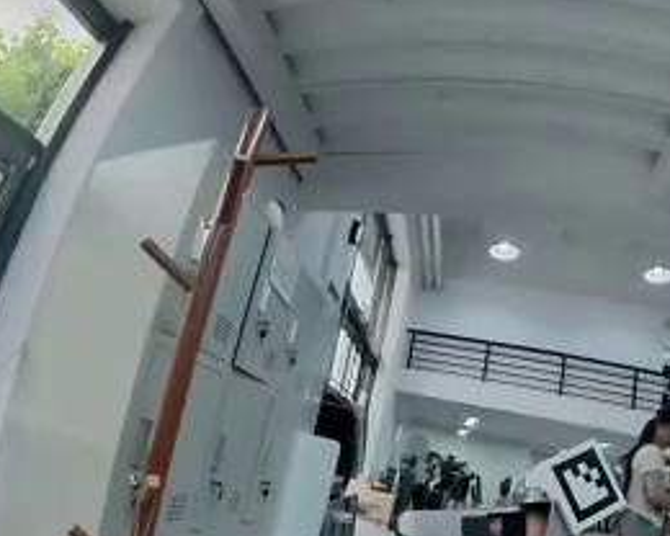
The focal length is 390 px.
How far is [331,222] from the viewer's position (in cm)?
314.9

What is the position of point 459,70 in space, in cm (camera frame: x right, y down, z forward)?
(59.0, -96.4, 188.1)

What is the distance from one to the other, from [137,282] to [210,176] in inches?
11.60

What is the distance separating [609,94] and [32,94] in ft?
7.716

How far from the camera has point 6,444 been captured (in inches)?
27.36

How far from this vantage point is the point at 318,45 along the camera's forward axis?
1919 mm

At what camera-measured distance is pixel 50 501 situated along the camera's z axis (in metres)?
0.588

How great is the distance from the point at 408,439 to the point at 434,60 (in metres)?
4.665

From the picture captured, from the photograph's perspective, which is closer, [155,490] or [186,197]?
[155,490]

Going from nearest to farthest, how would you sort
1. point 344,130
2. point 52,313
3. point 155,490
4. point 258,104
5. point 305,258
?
point 155,490 → point 52,313 → point 258,104 → point 344,130 → point 305,258

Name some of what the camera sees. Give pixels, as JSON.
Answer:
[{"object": "stand", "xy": [197, 362]}]

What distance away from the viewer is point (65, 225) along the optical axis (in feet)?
3.180

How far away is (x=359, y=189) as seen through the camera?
255.5cm

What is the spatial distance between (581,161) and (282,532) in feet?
8.037

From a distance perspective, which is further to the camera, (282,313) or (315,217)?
(315,217)

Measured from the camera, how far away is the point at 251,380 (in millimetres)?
1100

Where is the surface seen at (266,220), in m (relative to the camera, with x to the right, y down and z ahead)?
(-0.196, -0.143, 1.163)

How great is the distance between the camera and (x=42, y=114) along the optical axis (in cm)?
123.2
